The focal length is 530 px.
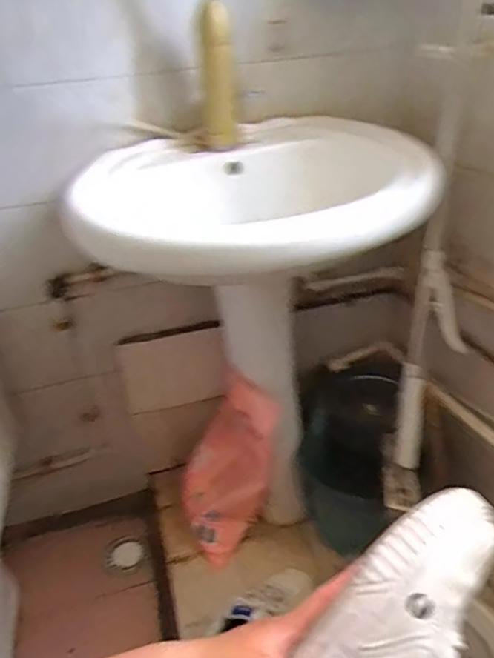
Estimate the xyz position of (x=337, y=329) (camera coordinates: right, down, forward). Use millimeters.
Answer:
(214, 1, 1248)

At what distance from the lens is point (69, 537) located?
4.163 ft

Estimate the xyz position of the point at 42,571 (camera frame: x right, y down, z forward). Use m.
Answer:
(-0.459, 0.546, 1.181)

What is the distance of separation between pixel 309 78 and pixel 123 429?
863 mm

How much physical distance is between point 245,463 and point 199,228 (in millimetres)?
482

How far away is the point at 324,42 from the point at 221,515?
95.5 cm

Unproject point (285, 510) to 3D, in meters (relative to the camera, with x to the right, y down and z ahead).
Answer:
(0.083, 0.388, 1.126)

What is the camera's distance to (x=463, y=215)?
0.95 metres

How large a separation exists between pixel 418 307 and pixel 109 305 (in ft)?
1.99

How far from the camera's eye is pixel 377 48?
1093 millimetres

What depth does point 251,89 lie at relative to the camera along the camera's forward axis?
0.90 metres

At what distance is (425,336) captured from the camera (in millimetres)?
926

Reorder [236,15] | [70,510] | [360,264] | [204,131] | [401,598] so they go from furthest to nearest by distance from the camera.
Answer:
1. [70,510]
2. [360,264]
3. [204,131]
4. [236,15]
5. [401,598]

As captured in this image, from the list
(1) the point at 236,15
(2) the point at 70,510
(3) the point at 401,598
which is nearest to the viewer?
(3) the point at 401,598

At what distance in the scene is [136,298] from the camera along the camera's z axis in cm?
109.5

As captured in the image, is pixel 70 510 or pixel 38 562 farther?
pixel 70 510

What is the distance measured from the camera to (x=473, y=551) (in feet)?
1.16

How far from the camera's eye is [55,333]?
109.3 centimetres

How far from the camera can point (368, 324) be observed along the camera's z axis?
4.122 ft

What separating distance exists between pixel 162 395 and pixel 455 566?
3.071 feet

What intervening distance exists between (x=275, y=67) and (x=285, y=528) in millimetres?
924

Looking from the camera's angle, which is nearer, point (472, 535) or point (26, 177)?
point (472, 535)
